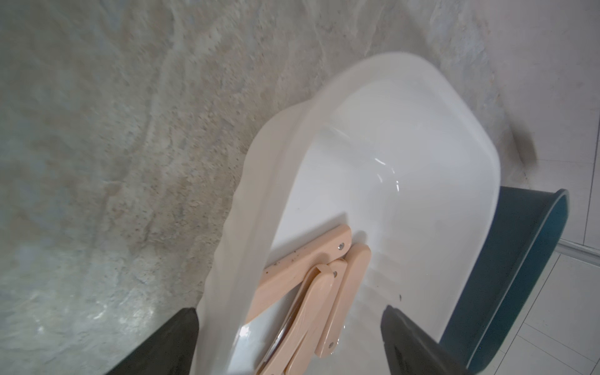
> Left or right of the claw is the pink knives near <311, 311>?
Should be right.
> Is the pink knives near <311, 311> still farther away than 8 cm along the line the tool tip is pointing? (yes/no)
No.
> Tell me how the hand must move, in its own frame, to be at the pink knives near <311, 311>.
Move 1.5 cm right, 5.8 cm down and 4.3 cm forward.
